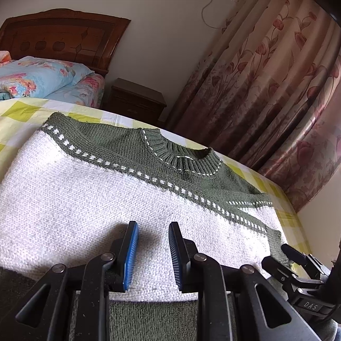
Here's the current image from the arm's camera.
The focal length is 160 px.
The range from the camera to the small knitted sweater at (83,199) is 109 millimeters.
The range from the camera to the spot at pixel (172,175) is 190 millimeters.
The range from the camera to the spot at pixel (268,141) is 522 millimeters.
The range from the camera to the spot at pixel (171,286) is 93 millimeters.
